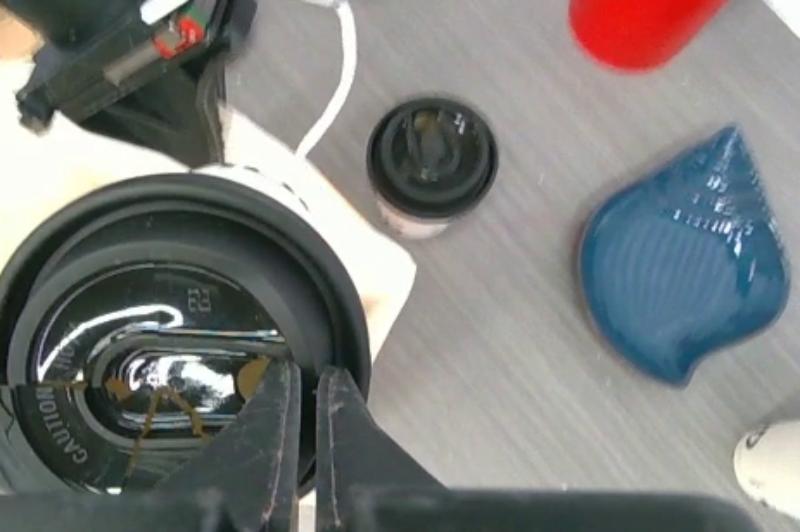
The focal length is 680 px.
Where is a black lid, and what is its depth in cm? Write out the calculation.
Location: (432, 159)
Endpoints: (368, 158), (496, 158)
Span in the image = 496 − 368 = 128 px
Real span ≈ 8.7 cm
Distance from the camera = focal length × real span ÷ span in the image = 680 × 8.7 ÷ 128 = 46.2 cm
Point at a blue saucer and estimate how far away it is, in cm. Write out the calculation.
Location: (683, 263)
Endpoints: (594, 324), (771, 215)
Span in the image = √((771 − 594)² + (324 − 215)²) = 208 px
Real span ≈ 16.9 cm
Distance from the camera = focal length × real span ÷ span in the image = 680 × 16.9 ÷ 208 = 55.2 cm
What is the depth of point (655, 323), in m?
0.534
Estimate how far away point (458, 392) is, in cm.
54.4
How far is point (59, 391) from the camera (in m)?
0.148
